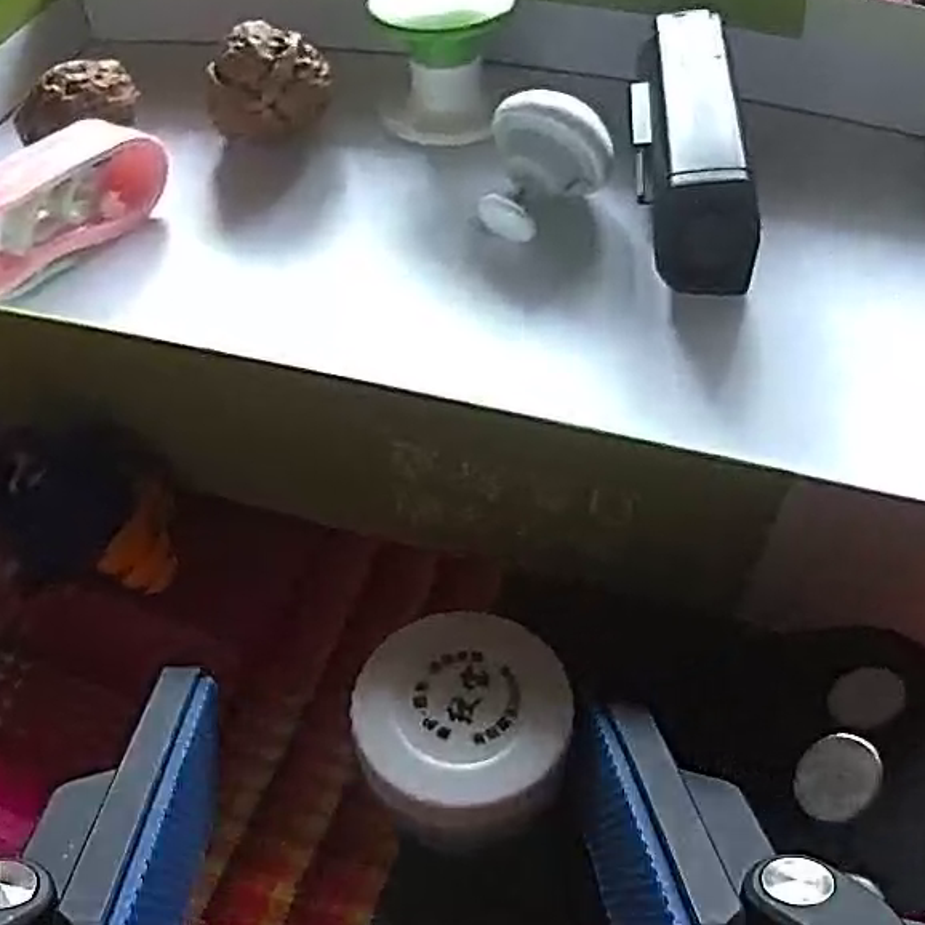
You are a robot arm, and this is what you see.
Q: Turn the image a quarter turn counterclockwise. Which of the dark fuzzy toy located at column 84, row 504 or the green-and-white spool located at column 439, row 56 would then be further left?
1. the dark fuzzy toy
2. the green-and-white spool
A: 2
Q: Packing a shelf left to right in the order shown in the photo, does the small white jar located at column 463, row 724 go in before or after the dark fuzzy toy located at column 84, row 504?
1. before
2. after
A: 2
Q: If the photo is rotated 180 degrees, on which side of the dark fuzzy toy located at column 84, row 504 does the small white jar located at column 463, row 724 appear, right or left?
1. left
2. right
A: 1
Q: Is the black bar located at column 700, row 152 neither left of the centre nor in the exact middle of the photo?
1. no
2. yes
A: 2
